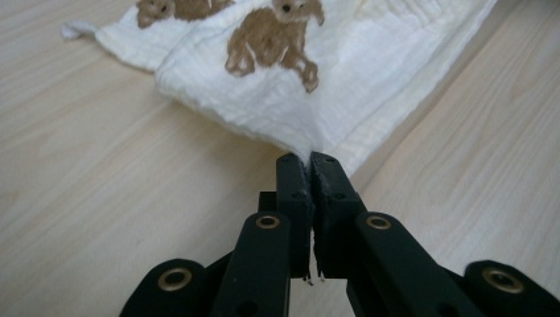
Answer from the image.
the cloth at pixel [330, 65] camera range: 0.189 m
pixel [461, 254] distance to camera: 0.147 m
distance from camera to pixel [48, 127]: 0.168 m
farther item, pixel [114, 139] vs pixel [85, 255]: pixel [114, 139]
